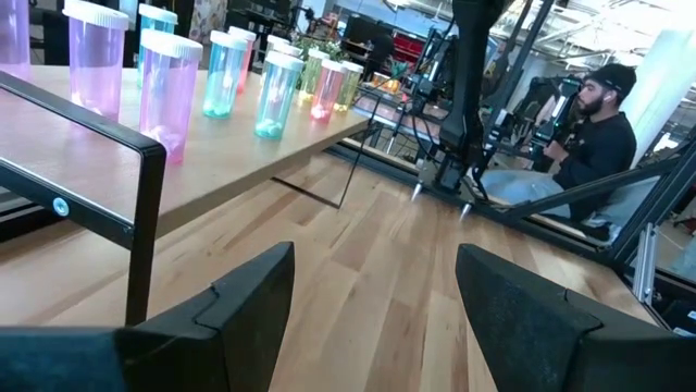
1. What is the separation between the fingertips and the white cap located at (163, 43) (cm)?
That's about 13.9 cm.
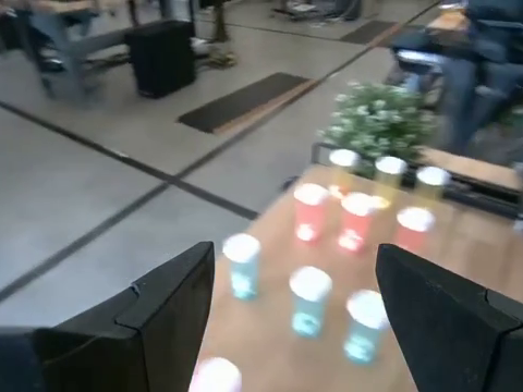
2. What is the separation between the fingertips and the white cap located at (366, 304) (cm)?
That's about 16.5 cm.
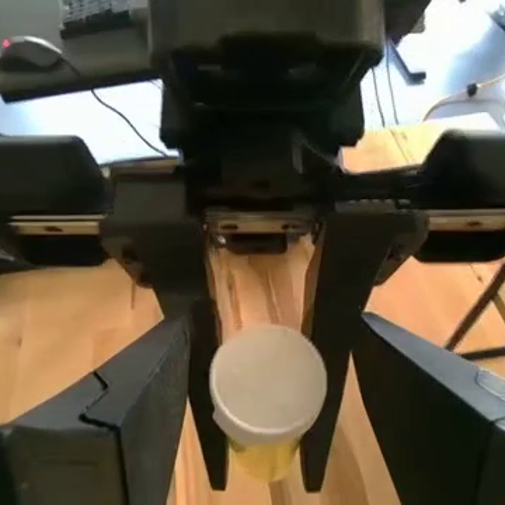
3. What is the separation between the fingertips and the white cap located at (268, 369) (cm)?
That's about 1.0 cm.
